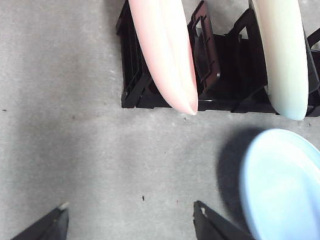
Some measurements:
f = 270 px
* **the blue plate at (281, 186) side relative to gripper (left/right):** right
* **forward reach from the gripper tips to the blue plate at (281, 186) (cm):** 22.2
